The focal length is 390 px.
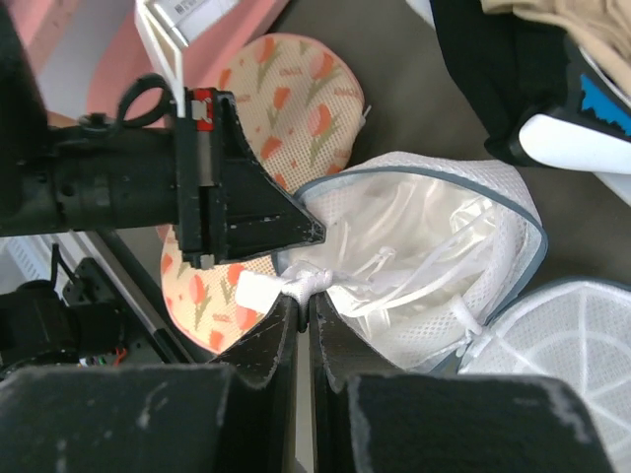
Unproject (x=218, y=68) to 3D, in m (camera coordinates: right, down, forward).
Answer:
(-0.102, -0.181, 0.406)

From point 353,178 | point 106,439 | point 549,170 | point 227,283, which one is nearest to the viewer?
point 106,439

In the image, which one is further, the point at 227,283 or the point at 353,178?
the point at 227,283

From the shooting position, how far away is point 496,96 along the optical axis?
216mm

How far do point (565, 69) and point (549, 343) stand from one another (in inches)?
6.99

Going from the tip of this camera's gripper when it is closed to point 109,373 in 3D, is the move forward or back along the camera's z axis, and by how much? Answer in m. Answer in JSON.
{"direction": "back", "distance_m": 0.116}

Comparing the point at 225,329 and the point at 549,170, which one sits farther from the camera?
the point at 225,329

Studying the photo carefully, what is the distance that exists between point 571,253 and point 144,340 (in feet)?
1.46

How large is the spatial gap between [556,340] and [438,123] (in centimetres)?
19.9

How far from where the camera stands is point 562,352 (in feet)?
0.86

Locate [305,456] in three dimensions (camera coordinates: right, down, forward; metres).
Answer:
(-0.003, 0.065, 0.114)

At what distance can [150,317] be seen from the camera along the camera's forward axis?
1.534 feet

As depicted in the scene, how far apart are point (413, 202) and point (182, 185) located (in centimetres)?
15.1

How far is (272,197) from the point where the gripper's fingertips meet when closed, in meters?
0.11

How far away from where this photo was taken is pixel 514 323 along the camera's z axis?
26.7 centimetres

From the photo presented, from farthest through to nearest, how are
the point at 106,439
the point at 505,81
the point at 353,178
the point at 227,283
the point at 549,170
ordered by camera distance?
the point at 227,283 → the point at 549,170 → the point at 353,178 → the point at 505,81 → the point at 106,439

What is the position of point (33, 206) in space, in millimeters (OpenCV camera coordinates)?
(-134, -16, 181)

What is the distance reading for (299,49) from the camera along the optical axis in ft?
1.15

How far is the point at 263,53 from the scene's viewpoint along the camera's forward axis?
36.4 centimetres

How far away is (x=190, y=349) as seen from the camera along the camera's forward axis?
454 mm

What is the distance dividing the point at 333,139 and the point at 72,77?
450mm

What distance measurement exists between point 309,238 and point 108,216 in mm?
123

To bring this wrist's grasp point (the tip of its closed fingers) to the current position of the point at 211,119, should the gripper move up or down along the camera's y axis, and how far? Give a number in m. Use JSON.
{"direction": "up", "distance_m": 0.081}

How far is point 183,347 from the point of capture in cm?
45.9

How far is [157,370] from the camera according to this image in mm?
33

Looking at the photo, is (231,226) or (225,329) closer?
(231,226)

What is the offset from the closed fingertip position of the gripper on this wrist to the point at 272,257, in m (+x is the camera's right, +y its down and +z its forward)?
(-0.026, -0.007, 0.124)
